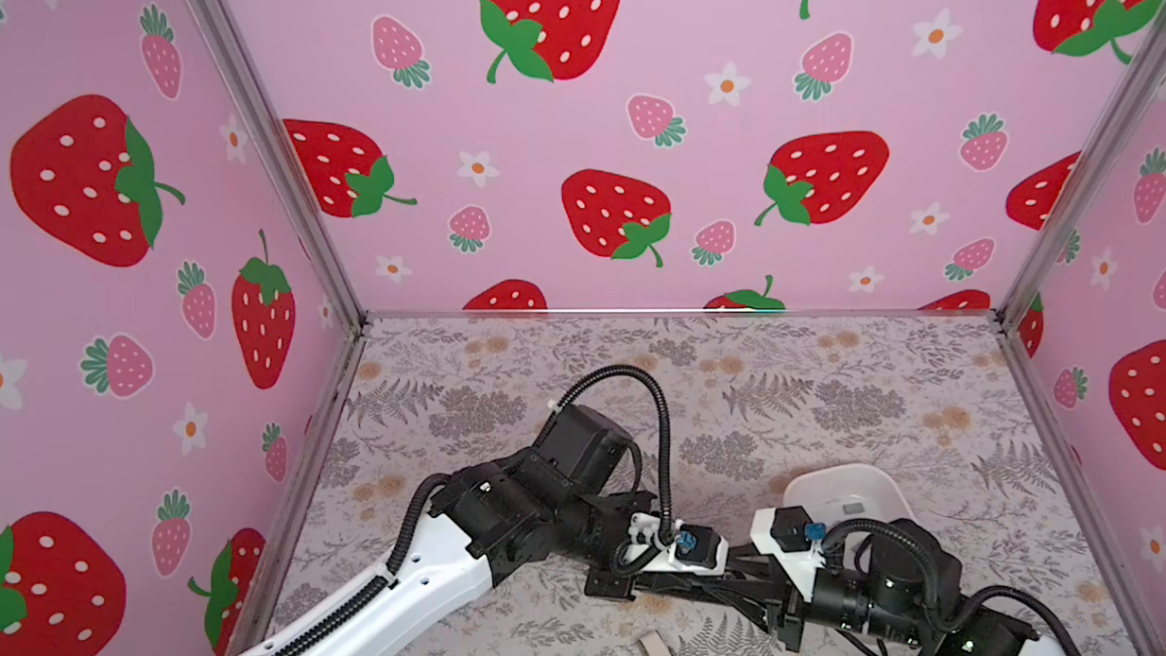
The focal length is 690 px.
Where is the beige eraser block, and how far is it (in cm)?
(654, 647), 84.3 cm
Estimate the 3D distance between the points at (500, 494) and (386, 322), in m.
0.816
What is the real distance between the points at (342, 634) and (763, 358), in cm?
85.8
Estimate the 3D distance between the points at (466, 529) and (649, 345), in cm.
72.9
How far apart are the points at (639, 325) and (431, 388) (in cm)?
37.0
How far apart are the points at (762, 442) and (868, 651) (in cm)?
42.1
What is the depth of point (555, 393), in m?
1.131
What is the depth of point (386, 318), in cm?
123.6
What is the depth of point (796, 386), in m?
1.144
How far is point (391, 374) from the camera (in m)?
1.160
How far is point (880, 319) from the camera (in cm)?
123.6
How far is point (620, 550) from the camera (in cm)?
62.0
